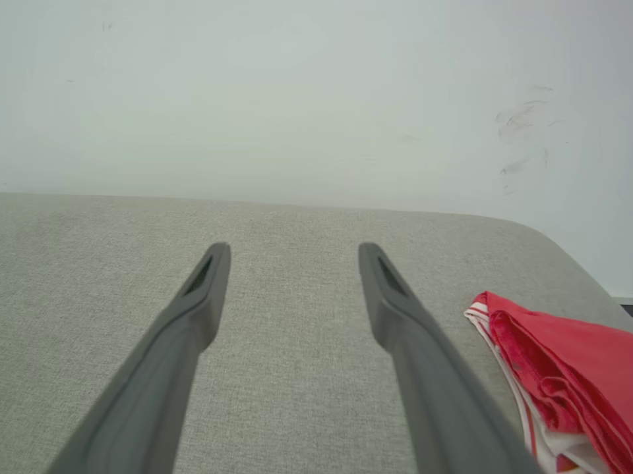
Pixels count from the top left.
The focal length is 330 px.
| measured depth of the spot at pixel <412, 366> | 7 cm |
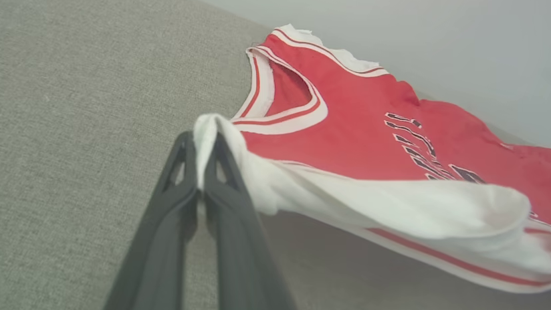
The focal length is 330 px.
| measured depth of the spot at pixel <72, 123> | 21 cm |
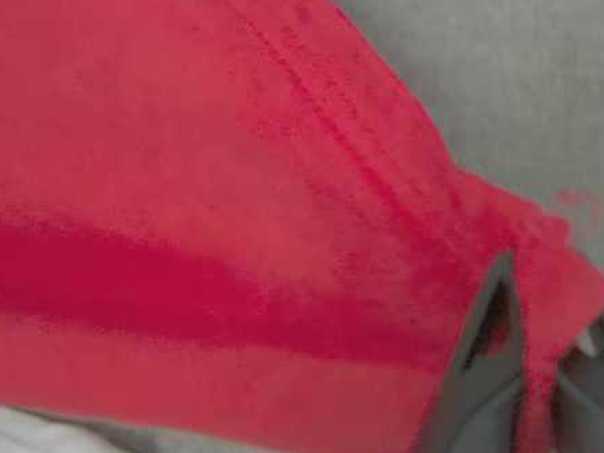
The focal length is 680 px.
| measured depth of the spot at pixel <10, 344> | 18 cm |
